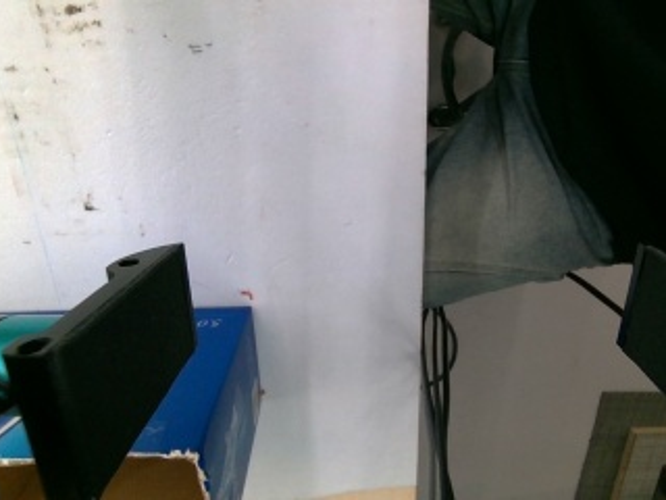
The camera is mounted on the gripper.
Any idea how far the box at pixel x=225, y=384 is from the point at x=232, y=192? Straight line: 14.3 centimeters.
Out of the point at x=323, y=151 and the box at pixel x=225, y=384, which is closer in? The nearer one is the box at pixel x=225, y=384.
From this vantage point, how far off is the point at x=460, y=290? Around 48.9 centimeters.
Of the point at x=180, y=213 and the point at x=417, y=405, which sits deeper in the scene? the point at x=417, y=405
Has the point at x=232, y=192 got more than 24 centimeters of space between it and the camera? Yes.
